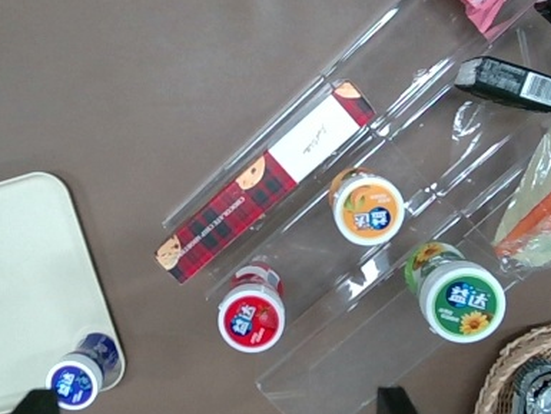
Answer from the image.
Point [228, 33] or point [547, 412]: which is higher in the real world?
Point [547, 412] is higher.
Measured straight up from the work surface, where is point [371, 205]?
Its height is 17.1 centimetres.
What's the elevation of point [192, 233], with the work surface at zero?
Its height is 11.1 centimetres.
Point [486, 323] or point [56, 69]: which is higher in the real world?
Point [486, 323] is higher.
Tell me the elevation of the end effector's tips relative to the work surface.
The tips are 45.5 centimetres up.
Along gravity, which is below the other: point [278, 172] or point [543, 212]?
Point [278, 172] is lower.
